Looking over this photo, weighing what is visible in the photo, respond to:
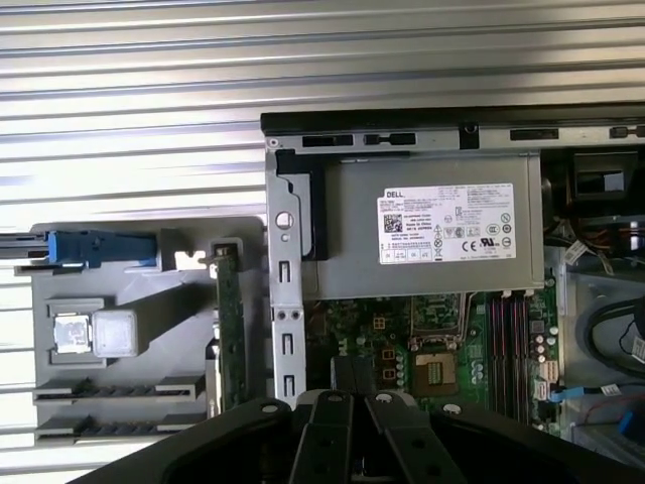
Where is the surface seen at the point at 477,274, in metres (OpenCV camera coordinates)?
(0.087, 0.016, 0.224)

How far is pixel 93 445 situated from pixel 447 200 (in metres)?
0.394

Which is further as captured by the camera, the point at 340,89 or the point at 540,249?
the point at 340,89

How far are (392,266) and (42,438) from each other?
356mm

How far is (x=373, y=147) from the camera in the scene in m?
0.212

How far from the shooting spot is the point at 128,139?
0.376 meters

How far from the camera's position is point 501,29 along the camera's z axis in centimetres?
37.3

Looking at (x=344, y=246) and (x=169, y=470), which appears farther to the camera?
(x=344, y=246)

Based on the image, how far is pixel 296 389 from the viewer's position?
209 mm

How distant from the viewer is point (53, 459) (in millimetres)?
379

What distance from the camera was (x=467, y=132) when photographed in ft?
0.697

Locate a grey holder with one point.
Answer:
[141, 273]

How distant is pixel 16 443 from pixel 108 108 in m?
0.332

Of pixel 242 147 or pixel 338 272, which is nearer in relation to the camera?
pixel 338 272

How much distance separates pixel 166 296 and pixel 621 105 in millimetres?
319

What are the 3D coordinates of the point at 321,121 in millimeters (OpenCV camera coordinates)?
(-1, -66, 211)

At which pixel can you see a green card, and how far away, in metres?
[229,323], 0.316 metres

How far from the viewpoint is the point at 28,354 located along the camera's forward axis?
0.376m

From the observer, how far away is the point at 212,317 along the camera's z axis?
0.372 meters
